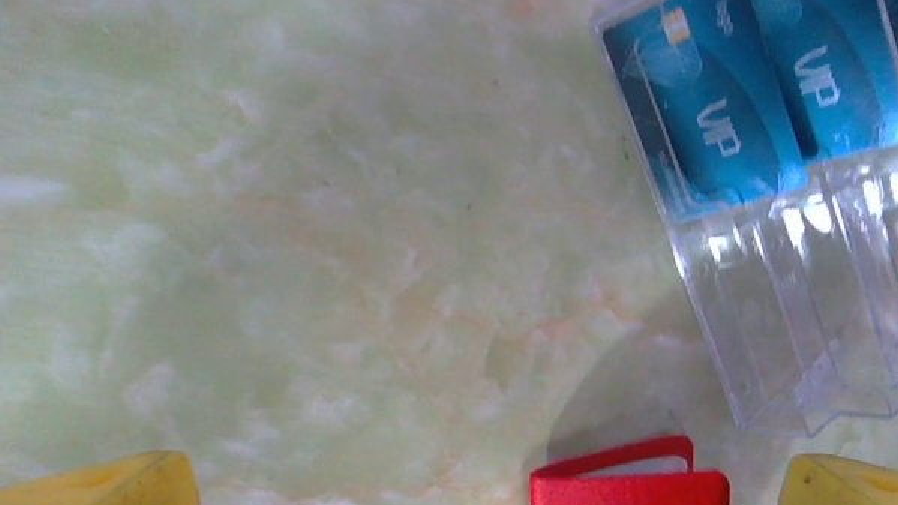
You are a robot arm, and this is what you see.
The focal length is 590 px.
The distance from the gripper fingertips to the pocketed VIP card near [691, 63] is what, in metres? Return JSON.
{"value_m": 0.188}
